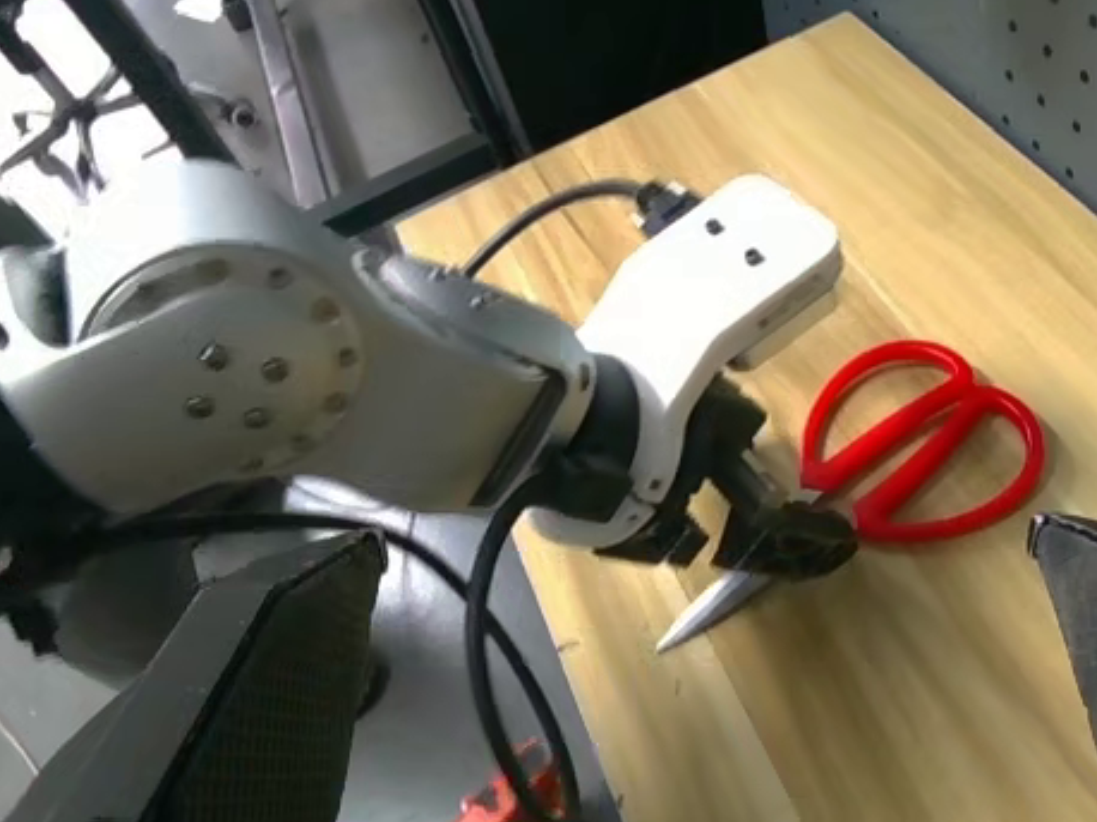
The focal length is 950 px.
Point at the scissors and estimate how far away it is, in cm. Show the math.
Location: (959, 403)
Edge pixels: (828, 386), (1002, 517)
Apparent size = √((1002 − 828)² + (517 − 386)²) = 218 px
Physical size ≈ 8.9 cm
Distance from the camera = focal length × physical size ÷ apparent size = 950 × 8.9 ÷ 218 = 38.8 cm
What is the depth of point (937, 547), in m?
0.34
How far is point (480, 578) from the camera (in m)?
0.29
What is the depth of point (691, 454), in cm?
28.2
